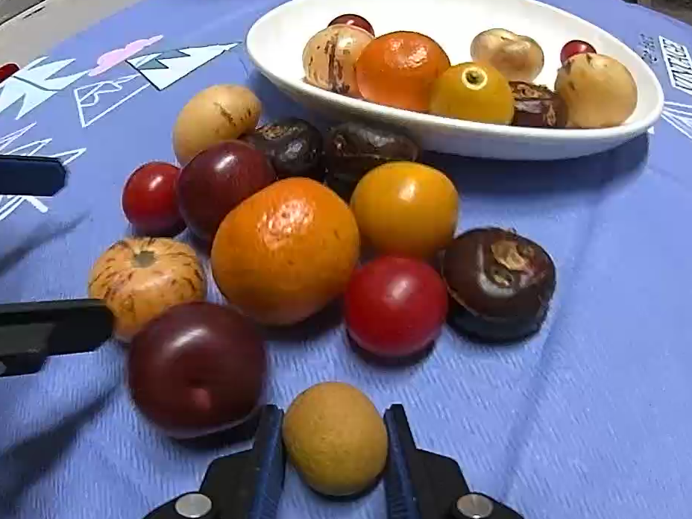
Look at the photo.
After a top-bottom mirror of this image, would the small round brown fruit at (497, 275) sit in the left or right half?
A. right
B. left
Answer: A
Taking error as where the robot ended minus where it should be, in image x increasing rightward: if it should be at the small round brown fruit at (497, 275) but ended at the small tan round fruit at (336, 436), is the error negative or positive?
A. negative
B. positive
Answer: A
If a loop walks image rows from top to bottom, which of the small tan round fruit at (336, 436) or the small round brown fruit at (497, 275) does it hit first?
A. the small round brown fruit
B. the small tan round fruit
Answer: A
